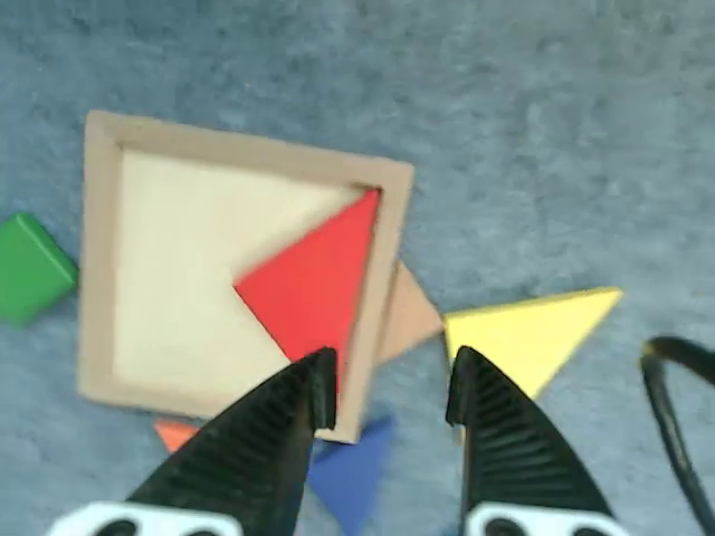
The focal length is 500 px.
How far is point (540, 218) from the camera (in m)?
0.20
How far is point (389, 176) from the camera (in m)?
0.18
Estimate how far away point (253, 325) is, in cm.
21.0
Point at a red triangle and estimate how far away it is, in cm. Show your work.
Position in the image: (314, 290)
Endpoints: (254, 268), (361, 292)
Apparent span = √((361 - 254)² + (292 - 268)²) = 110 px
Actual span ≈ 4.3 cm
Depth = focal length · actual span / apparent span = 500 · 4.3 / 110 = 19.5 cm
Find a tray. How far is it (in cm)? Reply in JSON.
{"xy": [240, 146], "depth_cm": 18.4}
